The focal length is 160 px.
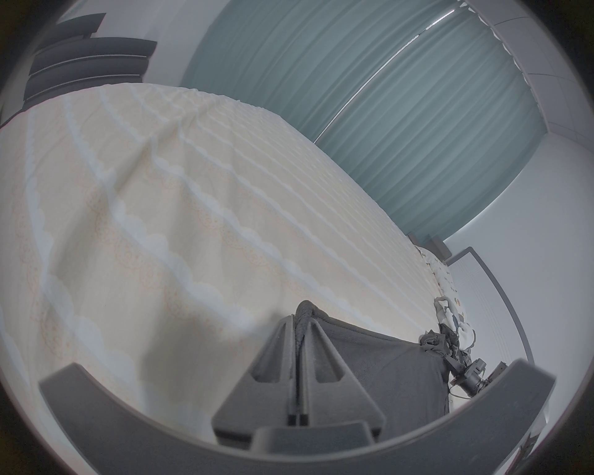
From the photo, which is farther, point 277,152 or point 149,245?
point 277,152

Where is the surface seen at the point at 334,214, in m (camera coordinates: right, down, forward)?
(0.087, -0.053, 0.360)

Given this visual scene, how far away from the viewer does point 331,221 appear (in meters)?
0.325

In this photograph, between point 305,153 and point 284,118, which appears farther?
point 284,118

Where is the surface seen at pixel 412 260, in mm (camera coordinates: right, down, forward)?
(597, 119, 716)

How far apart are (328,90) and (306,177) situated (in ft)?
3.923

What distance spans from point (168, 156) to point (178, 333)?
0.635 ft

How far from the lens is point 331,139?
121.2cm

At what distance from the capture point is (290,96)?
1.065 m

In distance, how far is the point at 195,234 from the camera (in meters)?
0.124

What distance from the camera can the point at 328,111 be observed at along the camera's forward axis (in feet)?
3.555

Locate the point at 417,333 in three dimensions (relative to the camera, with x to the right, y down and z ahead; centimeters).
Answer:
(28.0, 22.2, 28.4)

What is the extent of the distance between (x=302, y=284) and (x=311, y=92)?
1490mm

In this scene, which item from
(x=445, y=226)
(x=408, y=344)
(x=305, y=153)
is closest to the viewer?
(x=408, y=344)

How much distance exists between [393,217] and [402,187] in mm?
313

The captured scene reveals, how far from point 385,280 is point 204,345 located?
0.364 metres

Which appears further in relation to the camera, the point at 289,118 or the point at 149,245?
the point at 289,118

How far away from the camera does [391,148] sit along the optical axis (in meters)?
1.131

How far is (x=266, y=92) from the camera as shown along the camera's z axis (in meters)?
1.070

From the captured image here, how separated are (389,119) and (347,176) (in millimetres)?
722

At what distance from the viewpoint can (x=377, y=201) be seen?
1.417m

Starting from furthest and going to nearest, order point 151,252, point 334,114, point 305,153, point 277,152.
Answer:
1. point 334,114
2. point 305,153
3. point 277,152
4. point 151,252

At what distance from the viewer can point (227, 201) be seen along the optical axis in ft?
0.567
